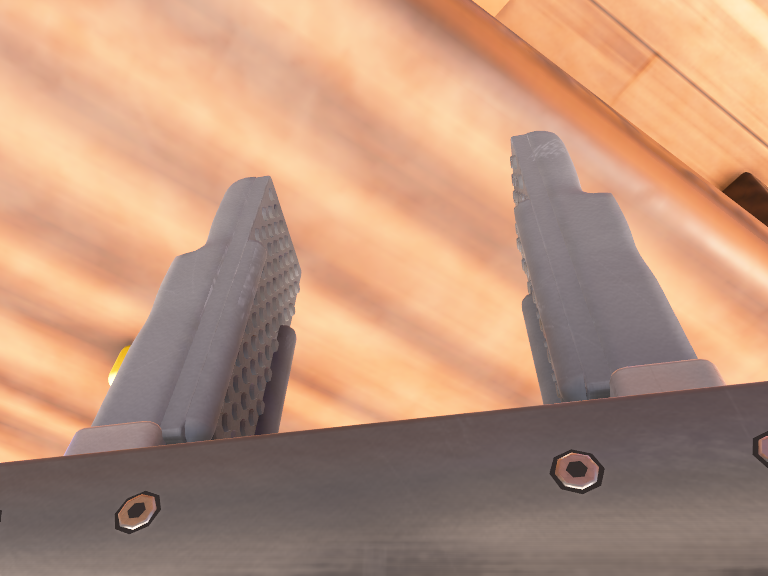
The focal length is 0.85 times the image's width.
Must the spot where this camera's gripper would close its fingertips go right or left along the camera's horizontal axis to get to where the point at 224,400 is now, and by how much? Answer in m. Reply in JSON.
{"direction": "left", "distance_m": 0.029}

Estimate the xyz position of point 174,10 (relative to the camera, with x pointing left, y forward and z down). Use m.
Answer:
(0.070, 0.218, -0.093)

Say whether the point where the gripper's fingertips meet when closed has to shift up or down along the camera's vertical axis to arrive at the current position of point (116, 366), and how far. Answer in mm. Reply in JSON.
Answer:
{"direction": "down", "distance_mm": 54}

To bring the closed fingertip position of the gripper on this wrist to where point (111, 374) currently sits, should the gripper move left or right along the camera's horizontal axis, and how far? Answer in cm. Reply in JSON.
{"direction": "left", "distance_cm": 12.6}

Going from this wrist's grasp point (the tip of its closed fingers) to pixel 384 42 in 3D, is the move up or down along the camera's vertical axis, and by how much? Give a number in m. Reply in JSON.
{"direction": "up", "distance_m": 0.065}

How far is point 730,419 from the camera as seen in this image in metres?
0.061

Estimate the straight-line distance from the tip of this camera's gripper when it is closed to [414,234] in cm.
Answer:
11.8

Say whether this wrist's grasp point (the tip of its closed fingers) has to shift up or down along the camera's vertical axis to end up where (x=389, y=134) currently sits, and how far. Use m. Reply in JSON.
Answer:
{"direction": "up", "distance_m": 0.039}

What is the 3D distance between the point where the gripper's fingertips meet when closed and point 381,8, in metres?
0.099

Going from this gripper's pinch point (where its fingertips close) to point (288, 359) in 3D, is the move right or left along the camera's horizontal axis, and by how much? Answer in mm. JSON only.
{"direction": "left", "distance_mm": 23}

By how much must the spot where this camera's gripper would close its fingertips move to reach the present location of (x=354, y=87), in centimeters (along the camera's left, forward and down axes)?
(1.4, 8.0, -5.3)

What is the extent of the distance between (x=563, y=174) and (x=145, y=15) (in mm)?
165

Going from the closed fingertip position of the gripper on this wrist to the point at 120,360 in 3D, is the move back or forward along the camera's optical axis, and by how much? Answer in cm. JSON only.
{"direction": "forward", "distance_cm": 14.6}

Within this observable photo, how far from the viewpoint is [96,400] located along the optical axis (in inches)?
13.21

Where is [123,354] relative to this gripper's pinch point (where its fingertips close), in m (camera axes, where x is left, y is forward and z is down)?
(0.124, 0.150, 0.049)

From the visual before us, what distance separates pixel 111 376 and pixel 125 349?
1.7 centimetres

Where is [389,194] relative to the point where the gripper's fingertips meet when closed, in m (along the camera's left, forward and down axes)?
(0.001, 0.106, -0.019)

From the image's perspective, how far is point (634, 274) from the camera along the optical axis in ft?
0.313

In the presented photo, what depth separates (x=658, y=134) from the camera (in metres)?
1.064
